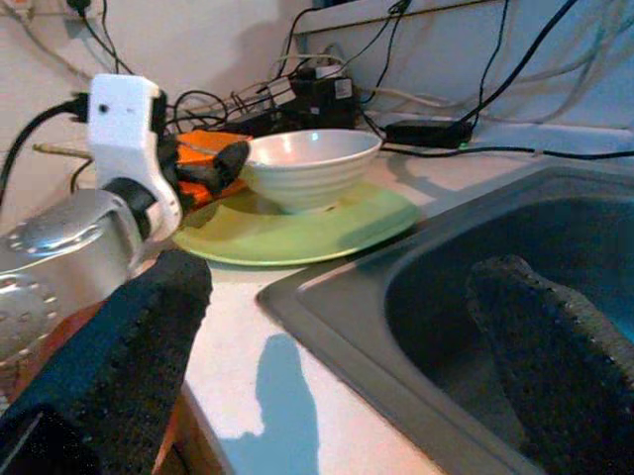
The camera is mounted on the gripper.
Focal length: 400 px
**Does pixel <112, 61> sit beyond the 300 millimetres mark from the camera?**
Yes.

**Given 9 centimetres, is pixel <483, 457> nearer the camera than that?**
No.

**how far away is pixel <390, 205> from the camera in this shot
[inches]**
16.0 inches.

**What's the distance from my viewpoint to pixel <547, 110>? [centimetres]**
52.9 centimetres.

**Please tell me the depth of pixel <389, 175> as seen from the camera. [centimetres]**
53.1 centimetres.

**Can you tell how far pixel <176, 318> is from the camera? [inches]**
3.2 inches.

